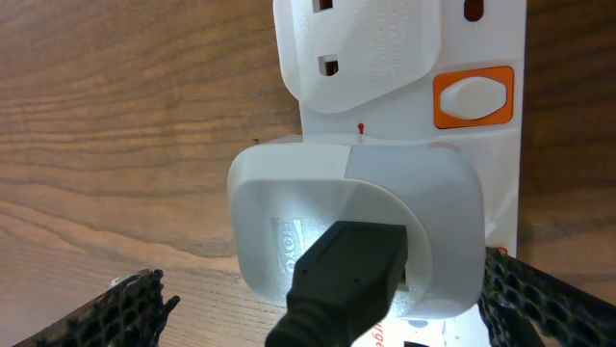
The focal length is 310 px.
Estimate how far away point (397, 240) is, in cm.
6.0
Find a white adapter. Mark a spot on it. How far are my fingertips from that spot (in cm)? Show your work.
Where the fingertips would meet: at (304, 287), depth ≈ 9.5 cm
White adapter: at (402, 67), depth ≈ 8.7 cm
Ahead = object depth − fingertip depth = 8.7 − 9.5 = -0.8 cm
Right of the fingertips ≈ 2.8 cm
Down from the fingertips ≈ -6.4 cm
Total distance = √(ahead² + right² + down²) = √((-0.8)² + 2.8² + (-6.4)²) = 7.0 cm
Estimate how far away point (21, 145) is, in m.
0.227
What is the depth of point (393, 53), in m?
0.087
